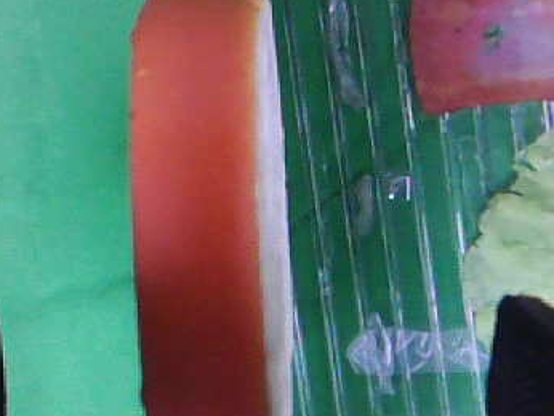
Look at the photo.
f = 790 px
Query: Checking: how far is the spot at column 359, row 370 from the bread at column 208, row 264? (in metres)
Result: About 0.158 m apart.
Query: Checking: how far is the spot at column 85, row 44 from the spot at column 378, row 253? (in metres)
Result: About 0.113 m apart.
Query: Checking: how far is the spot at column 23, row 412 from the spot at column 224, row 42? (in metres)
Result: About 0.182 m apart.
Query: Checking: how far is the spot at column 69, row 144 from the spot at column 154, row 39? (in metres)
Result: About 0.137 m apart.
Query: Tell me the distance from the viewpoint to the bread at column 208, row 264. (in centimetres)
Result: Approximately 11.2 cm.
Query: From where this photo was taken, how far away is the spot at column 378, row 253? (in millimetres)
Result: 254 mm or so.
